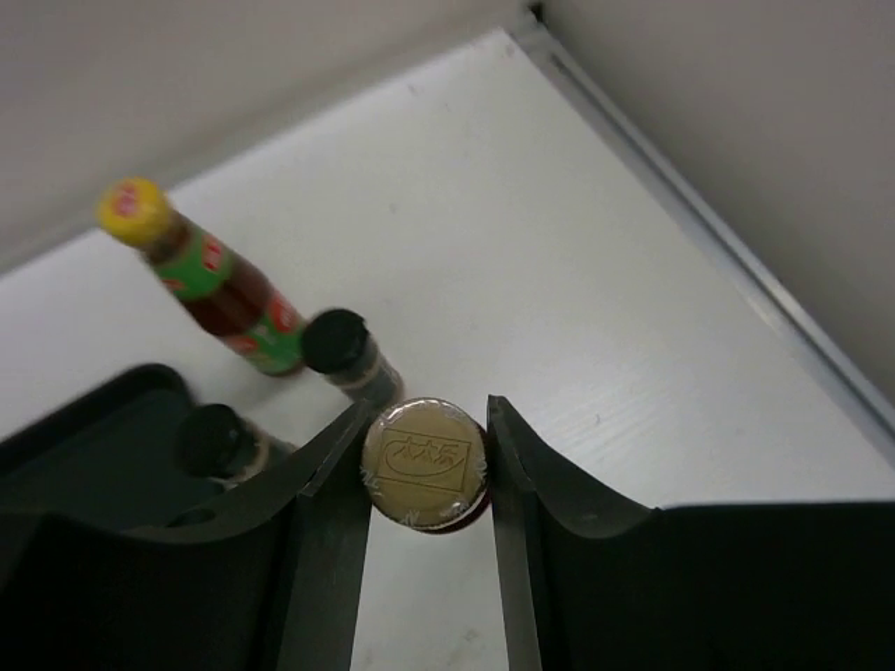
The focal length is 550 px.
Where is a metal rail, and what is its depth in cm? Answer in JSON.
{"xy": [727, 266], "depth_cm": 41.1}
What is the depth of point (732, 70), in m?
0.382
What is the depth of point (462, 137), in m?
0.485
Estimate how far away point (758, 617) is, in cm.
2.9
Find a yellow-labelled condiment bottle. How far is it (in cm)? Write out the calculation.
Location: (425, 464)
Endpoints: (424, 397), (424, 531)
Span in the image = 531 - 397 = 134 px
Physical span: about 2.7 cm
Depth = focal length * physical span / span in the image = 550 * 2.7 / 134 = 11.1 cm
